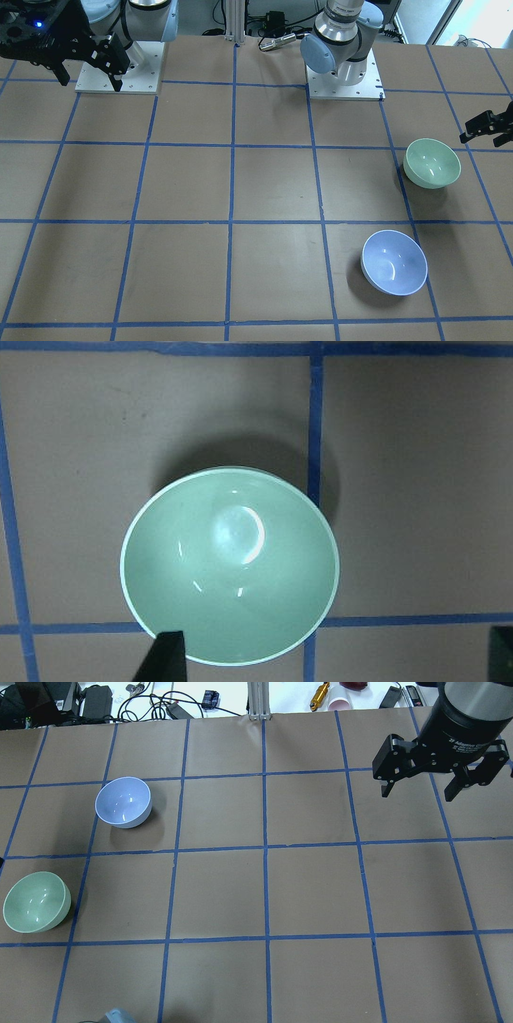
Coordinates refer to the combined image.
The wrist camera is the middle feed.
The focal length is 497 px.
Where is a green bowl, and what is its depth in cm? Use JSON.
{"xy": [229, 568], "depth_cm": 38.3}
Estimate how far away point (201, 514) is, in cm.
36.5
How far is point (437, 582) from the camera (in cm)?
42.0
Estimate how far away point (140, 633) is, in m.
0.404
